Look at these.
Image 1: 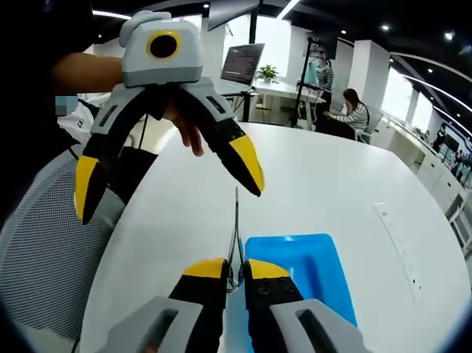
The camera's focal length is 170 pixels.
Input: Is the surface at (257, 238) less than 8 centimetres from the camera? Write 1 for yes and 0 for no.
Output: 0
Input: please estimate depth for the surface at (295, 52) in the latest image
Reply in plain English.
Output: The surface at (295, 52) in the latest image sits about 311.2 centimetres away.
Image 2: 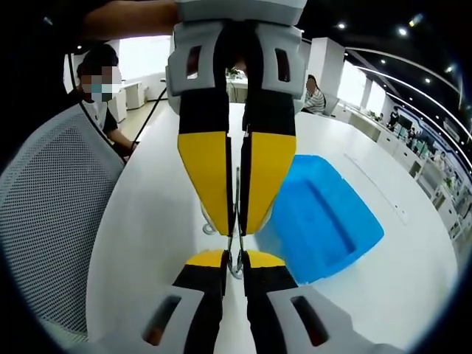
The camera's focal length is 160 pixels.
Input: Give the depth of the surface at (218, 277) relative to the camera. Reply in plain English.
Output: 6.9 centimetres.
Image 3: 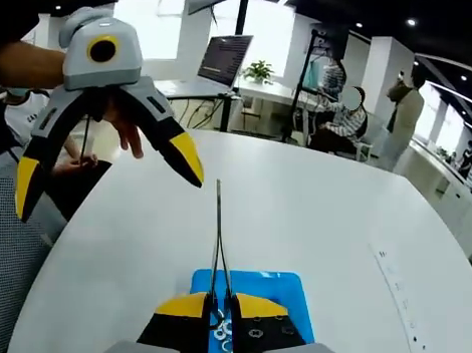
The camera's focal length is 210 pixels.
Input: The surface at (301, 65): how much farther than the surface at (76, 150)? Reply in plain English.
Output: The surface at (301, 65) is farther by 294.0 centimetres.
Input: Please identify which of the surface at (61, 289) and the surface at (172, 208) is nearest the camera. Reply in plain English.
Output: The surface at (61, 289) is nearer.
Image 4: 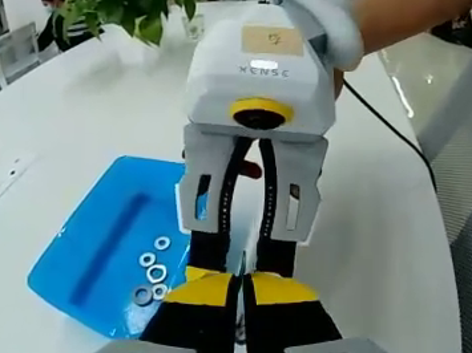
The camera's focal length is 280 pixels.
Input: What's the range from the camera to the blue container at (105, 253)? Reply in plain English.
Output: It's roughly 24.5 centimetres from the lens.
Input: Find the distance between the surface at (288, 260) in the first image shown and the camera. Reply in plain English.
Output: Roughly 21.8 centimetres from the viewpoint.
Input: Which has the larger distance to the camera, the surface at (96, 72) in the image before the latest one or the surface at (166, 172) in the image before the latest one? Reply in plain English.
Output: Looks like the surface at (166, 172) in the image before the latest one.
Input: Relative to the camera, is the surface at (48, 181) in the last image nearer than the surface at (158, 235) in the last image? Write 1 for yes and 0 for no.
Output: 0
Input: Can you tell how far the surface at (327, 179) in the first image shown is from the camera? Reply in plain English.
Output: It's 40.3 centimetres away.
